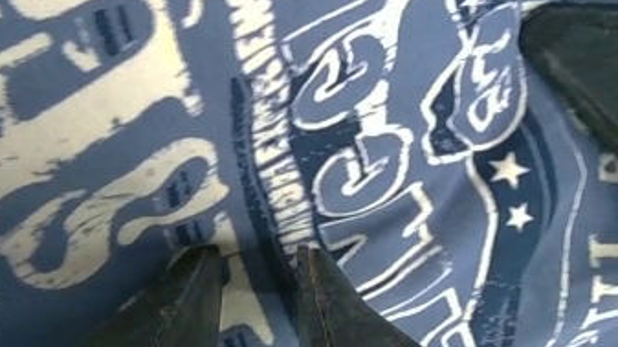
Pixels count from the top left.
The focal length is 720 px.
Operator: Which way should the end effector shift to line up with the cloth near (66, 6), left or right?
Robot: left
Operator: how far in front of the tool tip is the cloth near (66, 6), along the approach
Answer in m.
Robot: 0.010
